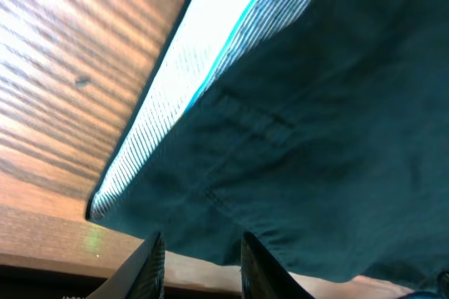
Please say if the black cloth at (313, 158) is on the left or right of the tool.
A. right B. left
A. right
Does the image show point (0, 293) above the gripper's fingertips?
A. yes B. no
B. no
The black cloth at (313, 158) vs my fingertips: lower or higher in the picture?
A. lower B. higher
B. higher
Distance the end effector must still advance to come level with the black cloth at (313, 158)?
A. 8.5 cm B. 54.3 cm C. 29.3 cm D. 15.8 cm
A. 8.5 cm
